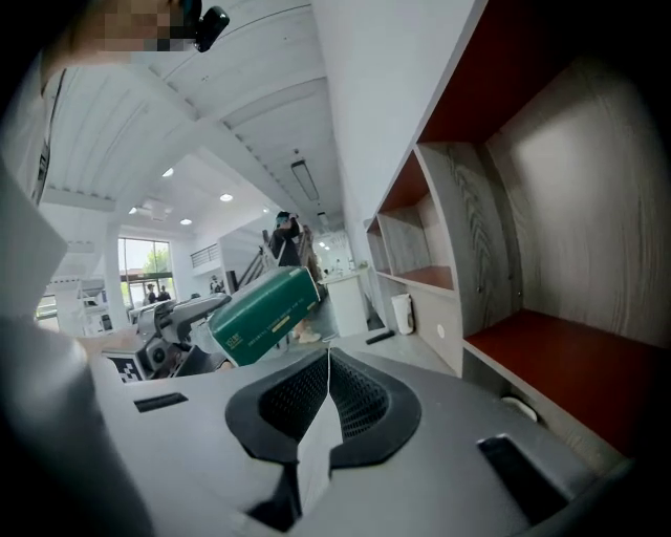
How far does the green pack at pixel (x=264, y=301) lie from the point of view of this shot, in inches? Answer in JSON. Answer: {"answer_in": 8.1}
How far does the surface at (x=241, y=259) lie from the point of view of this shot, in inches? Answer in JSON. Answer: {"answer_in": 142.5}
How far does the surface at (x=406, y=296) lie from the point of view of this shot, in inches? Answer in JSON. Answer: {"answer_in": 28.4}
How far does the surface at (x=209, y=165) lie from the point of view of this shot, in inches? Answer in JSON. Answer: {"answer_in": 82.8}
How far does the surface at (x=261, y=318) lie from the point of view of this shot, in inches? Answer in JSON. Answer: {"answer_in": 7.8}
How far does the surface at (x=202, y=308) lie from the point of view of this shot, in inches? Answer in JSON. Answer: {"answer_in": 7.0}
